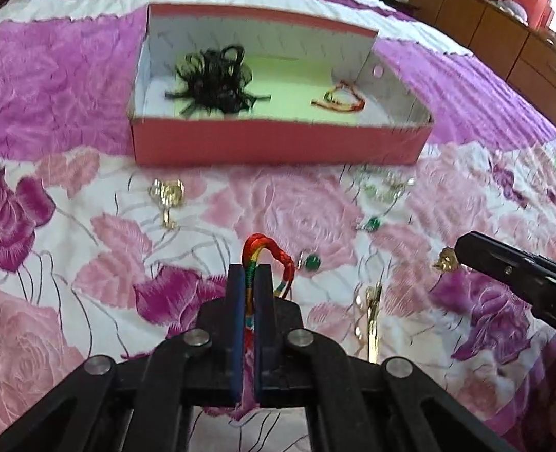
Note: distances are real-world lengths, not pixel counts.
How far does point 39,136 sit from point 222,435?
0.266 m

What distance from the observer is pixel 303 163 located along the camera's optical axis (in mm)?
260

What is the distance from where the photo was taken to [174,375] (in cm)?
6.5

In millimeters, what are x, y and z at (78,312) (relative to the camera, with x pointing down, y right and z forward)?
(49, -105, 140)

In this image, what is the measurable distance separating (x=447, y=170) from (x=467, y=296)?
0.505ft

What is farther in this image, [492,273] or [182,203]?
[182,203]

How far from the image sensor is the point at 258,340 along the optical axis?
0.270 ft

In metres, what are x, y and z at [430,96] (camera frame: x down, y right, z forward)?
(-0.191, 0.238, 0.415)

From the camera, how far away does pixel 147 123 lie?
0.624 ft

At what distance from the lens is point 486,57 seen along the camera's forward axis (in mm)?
1376

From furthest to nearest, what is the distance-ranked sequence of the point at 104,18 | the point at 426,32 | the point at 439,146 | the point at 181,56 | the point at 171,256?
the point at 426,32
the point at 104,18
the point at 439,146
the point at 181,56
the point at 171,256

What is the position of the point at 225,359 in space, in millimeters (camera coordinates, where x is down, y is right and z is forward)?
(34, -13, 75)

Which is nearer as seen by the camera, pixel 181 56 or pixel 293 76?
pixel 181 56

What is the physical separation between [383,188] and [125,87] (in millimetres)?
269

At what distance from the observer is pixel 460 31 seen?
1.498 meters

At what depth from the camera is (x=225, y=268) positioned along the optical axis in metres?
0.188

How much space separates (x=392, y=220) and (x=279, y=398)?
205mm

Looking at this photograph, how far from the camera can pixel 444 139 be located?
1.140 feet

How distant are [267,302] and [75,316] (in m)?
0.115

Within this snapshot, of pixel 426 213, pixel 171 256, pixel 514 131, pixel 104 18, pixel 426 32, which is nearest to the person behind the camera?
pixel 171 256

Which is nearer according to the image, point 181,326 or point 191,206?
point 181,326

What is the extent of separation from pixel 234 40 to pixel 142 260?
26.0cm

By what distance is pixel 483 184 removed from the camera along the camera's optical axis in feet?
1.053
